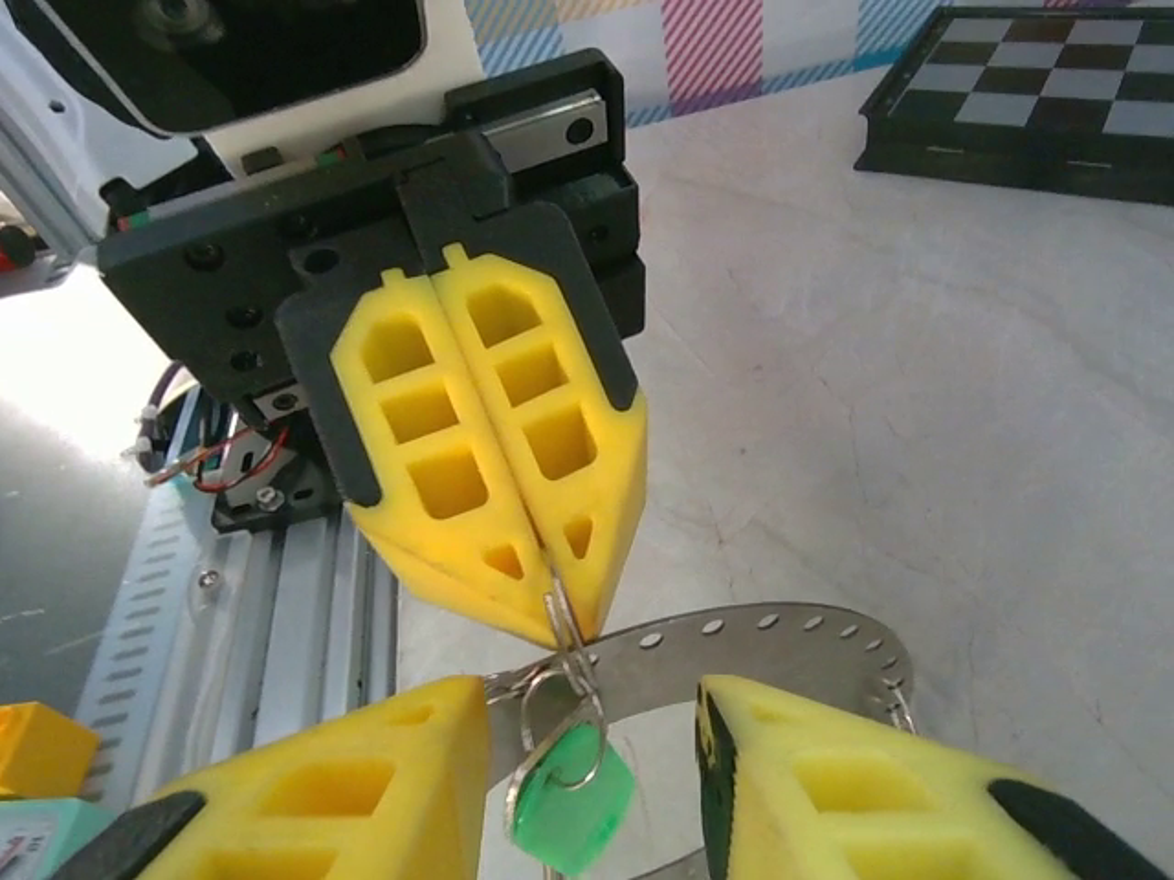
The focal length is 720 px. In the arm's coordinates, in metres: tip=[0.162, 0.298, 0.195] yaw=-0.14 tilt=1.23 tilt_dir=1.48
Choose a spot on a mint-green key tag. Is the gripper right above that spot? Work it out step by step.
Mint-green key tag: pixel (571, 794)
Going straight down, the gripper lands at: (618, 797)
Offset right in the picture ≈ -0.007 m
Offset up in the picture ≈ -0.001 m
Picture right, in the arm's axes = (cos(yaw), sin(yaw)) = (cos(-0.14), sin(-0.14)) = (0.990, -0.140)
Picture up, in the arm's axes = (-sin(yaw), cos(yaw)) = (0.140, 0.990)
Move = offset right * picture right + offset up * picture up = -0.007 * (0.990, -0.140) + (-0.001) * (0.140, 0.990) = (-0.007, 0.000) m
Target = tip + move = (0.162, 0.298) + (-0.007, 0.000) = (0.155, 0.298) m
Length of the move = sqrt((-0.007)^2 + 0.000^2) = 0.007 m
Lined up (within 0.02 m)? 0.007 < 0.02, so yes
